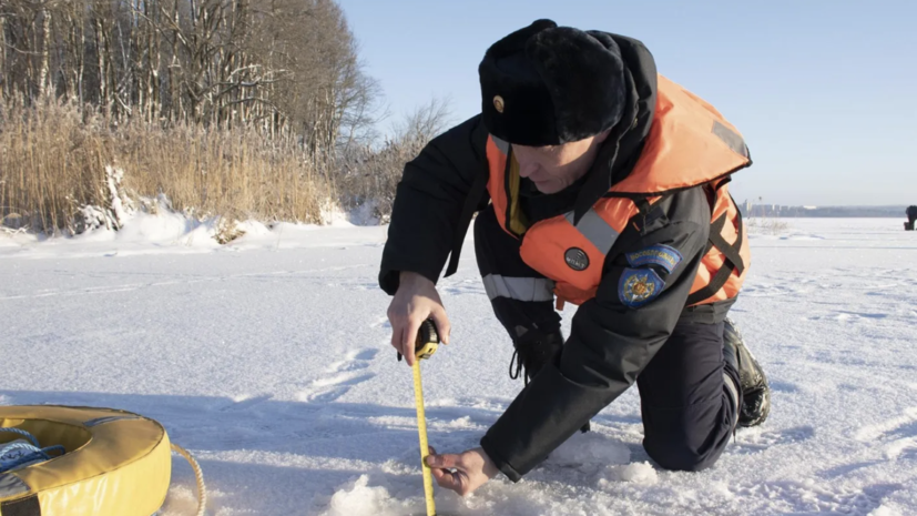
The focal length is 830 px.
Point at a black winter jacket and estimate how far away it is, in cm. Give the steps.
Location: (599, 317)
Endpoints: (589, 417), (612, 34)
Size in the image = √((612 - 589)² + (417 - 34)²) = 384 px
Real size ≈ 69.8 cm
Depth = focal length × real size / size in the image = 830 × 69.8 / 384 = 150.9 cm
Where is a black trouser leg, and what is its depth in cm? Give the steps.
Location: (688, 398)
Endpoints: (681, 469), (696, 324)
Size in the image = √((696 - 681)² + (469 - 324)²) = 146 px
Real size ≈ 31.1 cm
Depth = focal length × real size / size in the image = 830 × 31.1 / 146 = 176.8 cm
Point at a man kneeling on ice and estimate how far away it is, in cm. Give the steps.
Location: (586, 243)
Endpoints: (529, 27), (662, 466)
Size in the image = √((662 - 529)² + (466 - 27)²) = 459 px
Real size ≈ 85.3 cm
Depth = focal length × real size / size in the image = 830 × 85.3 / 459 = 154.2 cm
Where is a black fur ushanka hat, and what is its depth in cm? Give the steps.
Location: (551, 84)
Endpoints: (481, 94), (623, 74)
Size in the image = √((623 - 481)² + (94 - 74)²) = 143 px
Real size ≈ 24.0 cm
Depth = focal length × real size / size in the image = 830 × 24.0 / 143 = 139.3 cm
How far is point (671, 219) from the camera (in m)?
1.486
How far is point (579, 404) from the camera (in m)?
1.480
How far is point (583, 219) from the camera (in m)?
1.546
